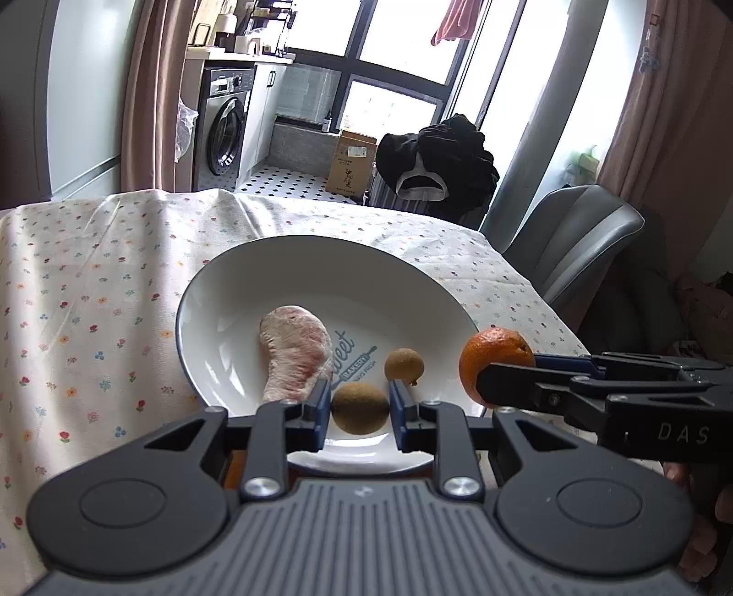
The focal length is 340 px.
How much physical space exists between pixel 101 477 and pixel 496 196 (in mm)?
1413

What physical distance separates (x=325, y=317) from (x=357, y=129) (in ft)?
8.815

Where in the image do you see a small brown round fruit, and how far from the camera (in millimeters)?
(360,408), 130 millimeters

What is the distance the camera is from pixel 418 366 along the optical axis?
0.223m

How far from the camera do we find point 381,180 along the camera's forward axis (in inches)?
47.09

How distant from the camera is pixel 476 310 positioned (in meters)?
0.340

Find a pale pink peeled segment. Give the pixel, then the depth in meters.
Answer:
[296, 355], 0.202 meters

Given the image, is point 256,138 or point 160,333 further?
point 256,138

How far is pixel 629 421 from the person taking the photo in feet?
0.264

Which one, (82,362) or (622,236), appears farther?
(622,236)

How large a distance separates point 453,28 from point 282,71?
4.191ft

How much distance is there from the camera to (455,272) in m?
0.389

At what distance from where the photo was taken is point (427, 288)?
281 millimetres

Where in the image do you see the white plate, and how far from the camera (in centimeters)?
(220, 294), 21.8 centimeters

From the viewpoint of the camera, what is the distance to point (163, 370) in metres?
0.184

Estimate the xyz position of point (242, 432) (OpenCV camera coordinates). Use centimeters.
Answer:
(-3.4, 3.6, 8.8)

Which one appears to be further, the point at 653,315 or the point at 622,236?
the point at 653,315

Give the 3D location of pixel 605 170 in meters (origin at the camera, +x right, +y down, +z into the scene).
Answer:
(0.876, -0.486, 0.917)

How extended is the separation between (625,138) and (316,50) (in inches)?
92.40

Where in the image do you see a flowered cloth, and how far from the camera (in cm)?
(92, 284), 21.8 cm

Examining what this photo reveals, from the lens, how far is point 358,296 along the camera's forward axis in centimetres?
28.1
